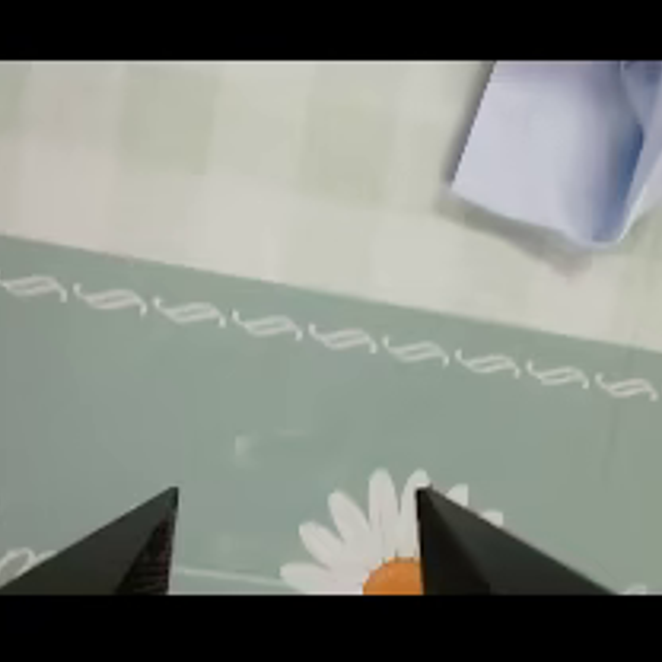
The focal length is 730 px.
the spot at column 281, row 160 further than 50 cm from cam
No

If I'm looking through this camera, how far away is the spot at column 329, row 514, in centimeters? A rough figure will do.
35 cm

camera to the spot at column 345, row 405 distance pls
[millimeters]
351 mm

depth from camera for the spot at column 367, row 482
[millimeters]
354 mm

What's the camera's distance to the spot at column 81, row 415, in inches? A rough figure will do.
13 in

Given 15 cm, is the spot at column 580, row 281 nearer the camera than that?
No

